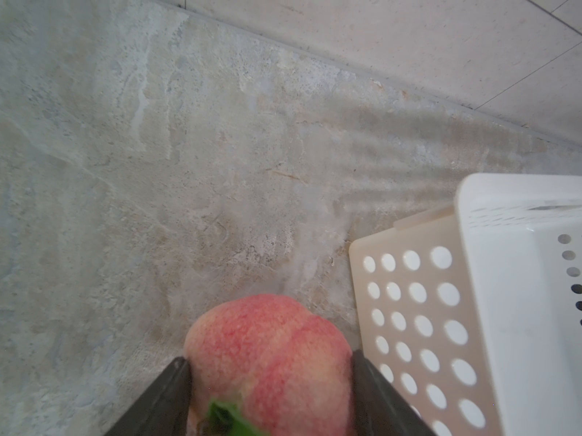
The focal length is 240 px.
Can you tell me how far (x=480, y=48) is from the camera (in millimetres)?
234

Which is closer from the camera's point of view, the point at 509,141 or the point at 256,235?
the point at 256,235

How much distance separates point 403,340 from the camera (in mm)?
124

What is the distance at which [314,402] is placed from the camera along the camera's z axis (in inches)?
2.88

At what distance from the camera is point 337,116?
0.627ft

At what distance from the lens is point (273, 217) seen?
0.153m

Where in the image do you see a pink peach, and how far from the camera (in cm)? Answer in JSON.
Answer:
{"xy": [267, 340], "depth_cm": 8.2}

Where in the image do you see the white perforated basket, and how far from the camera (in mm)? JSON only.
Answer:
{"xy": [494, 286], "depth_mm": 211}

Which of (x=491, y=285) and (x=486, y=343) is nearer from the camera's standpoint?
(x=486, y=343)

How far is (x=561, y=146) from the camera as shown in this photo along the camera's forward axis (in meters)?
0.324

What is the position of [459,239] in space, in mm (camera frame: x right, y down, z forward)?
(62, 8, 94)

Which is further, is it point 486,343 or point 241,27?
point 241,27

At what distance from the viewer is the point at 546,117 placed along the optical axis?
320 mm

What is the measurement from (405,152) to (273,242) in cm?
13.9

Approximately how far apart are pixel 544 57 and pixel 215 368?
0.365 m

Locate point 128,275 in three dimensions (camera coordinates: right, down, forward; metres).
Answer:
(-0.081, 0.027, 0.116)

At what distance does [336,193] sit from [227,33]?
4.96 inches

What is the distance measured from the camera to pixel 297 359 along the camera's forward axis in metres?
0.079

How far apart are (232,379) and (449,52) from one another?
0.952ft
